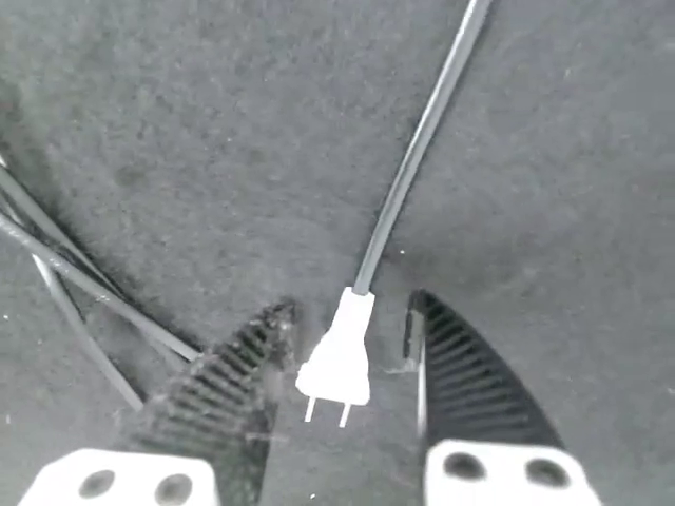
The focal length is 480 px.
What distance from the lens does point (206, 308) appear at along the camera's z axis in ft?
0.543

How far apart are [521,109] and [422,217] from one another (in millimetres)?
39

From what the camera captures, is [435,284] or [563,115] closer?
[563,115]

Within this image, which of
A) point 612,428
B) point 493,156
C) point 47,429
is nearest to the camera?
point 493,156

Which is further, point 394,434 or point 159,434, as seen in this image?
point 394,434

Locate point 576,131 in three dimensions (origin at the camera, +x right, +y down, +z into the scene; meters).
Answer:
(0.064, -0.030, 0.125)

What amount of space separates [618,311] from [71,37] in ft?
0.582

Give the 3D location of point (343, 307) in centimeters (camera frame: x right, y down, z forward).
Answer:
(0.4, 2.0, 15.7)

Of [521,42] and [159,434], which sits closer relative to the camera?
[159,434]

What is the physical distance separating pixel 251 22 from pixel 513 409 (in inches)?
4.13

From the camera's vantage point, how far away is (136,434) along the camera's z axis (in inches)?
3.27

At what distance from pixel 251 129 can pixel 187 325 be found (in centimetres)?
7.7

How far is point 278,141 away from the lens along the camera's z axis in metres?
0.134

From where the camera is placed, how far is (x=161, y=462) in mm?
76

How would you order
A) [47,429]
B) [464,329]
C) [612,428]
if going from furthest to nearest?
1. [47,429]
2. [612,428]
3. [464,329]

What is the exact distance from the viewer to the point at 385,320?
0.162m

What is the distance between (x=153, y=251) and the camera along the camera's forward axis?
0.156 metres

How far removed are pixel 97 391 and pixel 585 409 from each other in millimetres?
186

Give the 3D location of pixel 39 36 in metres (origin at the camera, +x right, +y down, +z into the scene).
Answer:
(-0.076, -0.055, 0.125)

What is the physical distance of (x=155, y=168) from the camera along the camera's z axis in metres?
0.141

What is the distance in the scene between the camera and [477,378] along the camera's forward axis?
0.095m

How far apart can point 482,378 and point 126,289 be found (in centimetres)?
12.2

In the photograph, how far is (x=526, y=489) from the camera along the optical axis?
0.071m
